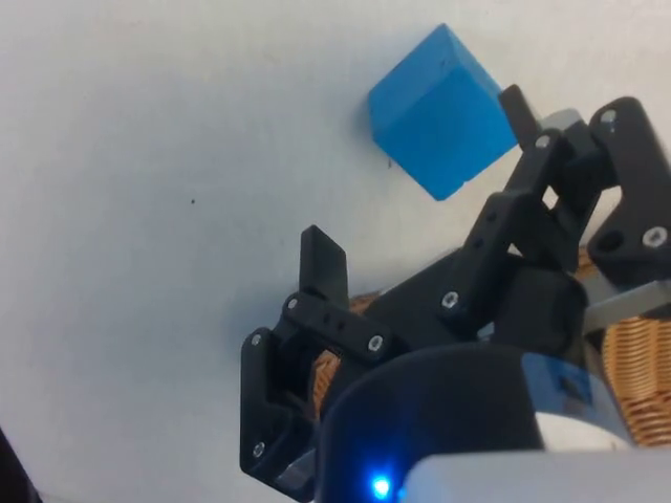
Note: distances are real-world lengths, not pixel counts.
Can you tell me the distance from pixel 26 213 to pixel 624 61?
331 millimetres

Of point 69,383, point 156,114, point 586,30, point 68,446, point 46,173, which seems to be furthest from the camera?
point 68,446

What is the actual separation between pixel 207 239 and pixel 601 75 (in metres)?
0.231

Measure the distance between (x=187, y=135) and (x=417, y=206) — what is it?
133mm

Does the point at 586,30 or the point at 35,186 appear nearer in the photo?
the point at 586,30

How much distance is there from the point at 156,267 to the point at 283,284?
0.258 feet

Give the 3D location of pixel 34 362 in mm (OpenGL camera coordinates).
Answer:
(-211, -69, -447)

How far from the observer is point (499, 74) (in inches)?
12.51

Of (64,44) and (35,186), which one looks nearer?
(64,44)

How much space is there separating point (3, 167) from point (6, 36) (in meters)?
0.076

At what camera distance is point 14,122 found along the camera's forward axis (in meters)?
0.335

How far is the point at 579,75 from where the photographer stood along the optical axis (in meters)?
0.318

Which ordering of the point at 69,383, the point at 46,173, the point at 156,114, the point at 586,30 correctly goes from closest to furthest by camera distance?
1. the point at 586,30
2. the point at 156,114
3. the point at 46,173
4. the point at 69,383

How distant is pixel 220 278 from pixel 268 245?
0.134 ft

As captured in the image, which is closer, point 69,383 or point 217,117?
point 217,117

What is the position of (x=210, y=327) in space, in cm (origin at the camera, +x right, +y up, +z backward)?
(-8.5, -4.3, -42.6)

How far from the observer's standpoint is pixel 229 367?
17.74 inches

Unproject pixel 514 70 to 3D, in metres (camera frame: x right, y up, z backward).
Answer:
(0.087, 0.095, -0.316)

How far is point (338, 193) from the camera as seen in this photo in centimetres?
36.1

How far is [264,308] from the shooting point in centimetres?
41.6

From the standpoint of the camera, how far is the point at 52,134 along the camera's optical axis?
340 millimetres

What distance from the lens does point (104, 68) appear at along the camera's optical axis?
31.8 centimetres

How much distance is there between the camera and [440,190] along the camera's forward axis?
299mm
